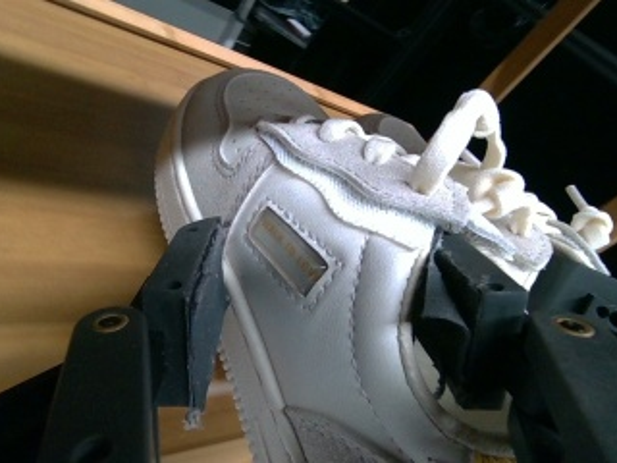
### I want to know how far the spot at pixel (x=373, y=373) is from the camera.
8.3 cm

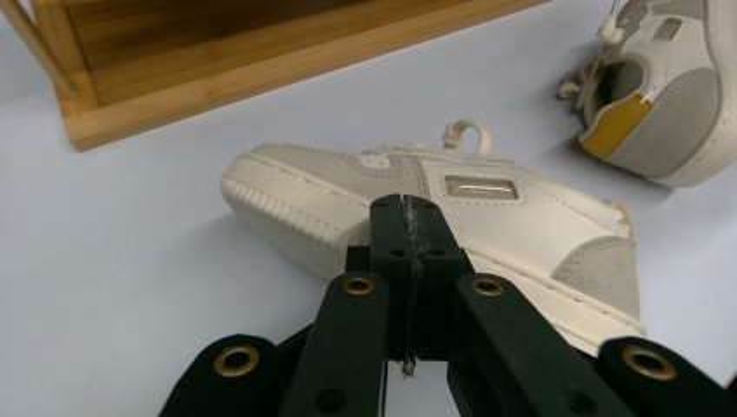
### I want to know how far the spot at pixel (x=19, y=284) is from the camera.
16.9 cm

